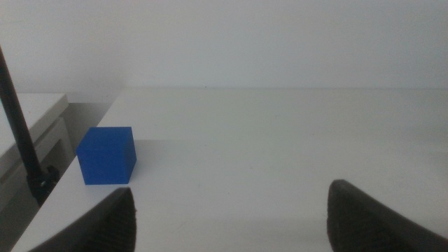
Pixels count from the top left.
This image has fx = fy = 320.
1. If a vertical line through the gripper splits the frame and I delete the piece holding the blue cube located at column 106, row 148, is it the left or right piece that gets deleted?
(A) left
(B) right
A
2. Suppose the image were accidentally flipped left-to-right. On which side of centre would the blue cube located at column 106, row 148 then be, right or left?
(A) right
(B) left
A
